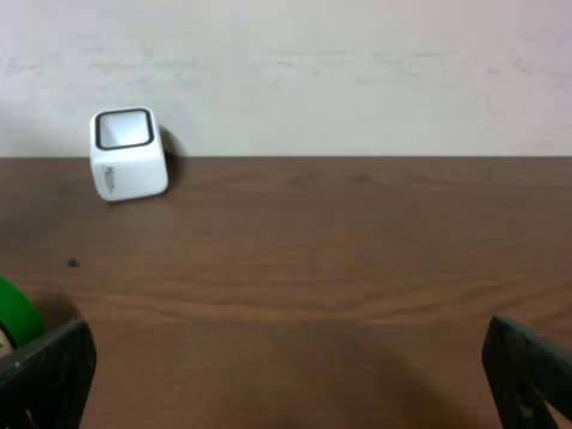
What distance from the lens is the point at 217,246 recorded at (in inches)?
16.07

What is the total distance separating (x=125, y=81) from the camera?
21.88 inches

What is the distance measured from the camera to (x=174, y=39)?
0.525 metres

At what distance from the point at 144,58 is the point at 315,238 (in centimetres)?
35.7

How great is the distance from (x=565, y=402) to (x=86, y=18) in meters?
0.624

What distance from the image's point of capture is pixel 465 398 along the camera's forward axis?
0.844 ft

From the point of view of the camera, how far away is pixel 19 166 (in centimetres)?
59.5

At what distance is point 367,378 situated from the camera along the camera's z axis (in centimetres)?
27.1

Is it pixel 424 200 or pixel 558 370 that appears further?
pixel 424 200

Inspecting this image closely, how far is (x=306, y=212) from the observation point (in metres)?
0.463

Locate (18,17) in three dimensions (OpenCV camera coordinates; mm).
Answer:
(-364, -268, 517)

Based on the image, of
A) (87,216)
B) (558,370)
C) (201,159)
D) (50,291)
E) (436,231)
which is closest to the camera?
(558,370)

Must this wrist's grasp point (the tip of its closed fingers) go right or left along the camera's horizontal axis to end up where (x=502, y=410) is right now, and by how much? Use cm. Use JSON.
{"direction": "right", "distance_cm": 5.1}

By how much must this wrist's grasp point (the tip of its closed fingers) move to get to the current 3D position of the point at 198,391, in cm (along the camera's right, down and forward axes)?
(-5.9, 8.7, 16.9)

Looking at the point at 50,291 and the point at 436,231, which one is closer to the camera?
the point at 50,291

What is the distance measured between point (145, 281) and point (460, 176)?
0.432 m

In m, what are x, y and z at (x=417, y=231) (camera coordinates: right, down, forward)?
(0.145, 0.019, 0.426)

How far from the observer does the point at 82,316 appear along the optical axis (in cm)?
32.3

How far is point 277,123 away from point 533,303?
39.8cm

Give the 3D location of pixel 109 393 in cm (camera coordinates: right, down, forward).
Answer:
(-12.1, 12.3, 26.3)

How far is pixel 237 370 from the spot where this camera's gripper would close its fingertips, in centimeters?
20.2

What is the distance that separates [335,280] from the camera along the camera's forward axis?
0.360 meters

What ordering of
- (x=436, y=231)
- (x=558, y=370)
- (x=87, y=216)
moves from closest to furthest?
(x=558, y=370) → (x=436, y=231) → (x=87, y=216)

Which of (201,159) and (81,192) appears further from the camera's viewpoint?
(201,159)

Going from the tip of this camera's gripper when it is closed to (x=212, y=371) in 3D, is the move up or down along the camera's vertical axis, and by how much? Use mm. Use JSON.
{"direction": "down", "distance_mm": 78}

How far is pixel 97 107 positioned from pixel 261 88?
0.251 metres

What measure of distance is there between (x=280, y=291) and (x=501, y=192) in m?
0.335
